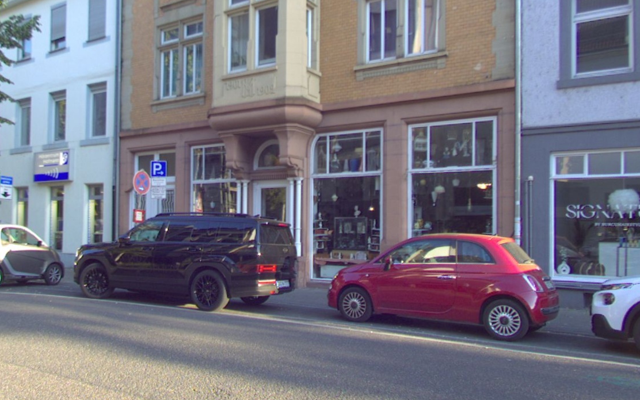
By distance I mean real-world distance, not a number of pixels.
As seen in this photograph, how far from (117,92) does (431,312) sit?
13426mm

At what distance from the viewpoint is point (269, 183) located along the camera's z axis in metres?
15.4

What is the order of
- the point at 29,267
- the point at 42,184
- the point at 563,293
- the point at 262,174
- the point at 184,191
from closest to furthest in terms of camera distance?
the point at 563,293
the point at 29,267
the point at 262,174
the point at 184,191
the point at 42,184

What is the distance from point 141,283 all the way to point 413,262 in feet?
16.5

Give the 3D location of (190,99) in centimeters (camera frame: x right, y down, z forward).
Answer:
(-385, -292, 1673)

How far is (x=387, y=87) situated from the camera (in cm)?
1403

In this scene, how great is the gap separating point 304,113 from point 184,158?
4754 mm

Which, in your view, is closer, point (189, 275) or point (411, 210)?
point (189, 275)

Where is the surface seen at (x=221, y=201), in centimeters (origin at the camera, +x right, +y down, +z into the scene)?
(-324, 4, 1856)

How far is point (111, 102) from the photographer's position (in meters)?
18.5

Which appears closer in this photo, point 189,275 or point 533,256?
point 533,256

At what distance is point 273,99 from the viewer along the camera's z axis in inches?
548

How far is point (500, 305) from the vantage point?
8.66m

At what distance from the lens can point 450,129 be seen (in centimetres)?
1670

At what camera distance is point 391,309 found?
943cm

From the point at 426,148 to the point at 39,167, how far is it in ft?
45.7

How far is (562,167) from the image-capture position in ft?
41.0

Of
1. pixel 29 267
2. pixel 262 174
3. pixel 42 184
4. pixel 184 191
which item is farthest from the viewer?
pixel 42 184

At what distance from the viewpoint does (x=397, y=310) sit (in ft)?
30.7

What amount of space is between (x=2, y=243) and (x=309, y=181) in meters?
7.74

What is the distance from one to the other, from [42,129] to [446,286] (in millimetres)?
16921

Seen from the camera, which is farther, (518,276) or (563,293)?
(563,293)

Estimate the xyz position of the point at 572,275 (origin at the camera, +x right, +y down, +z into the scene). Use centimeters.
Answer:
(484, 145, 1229)
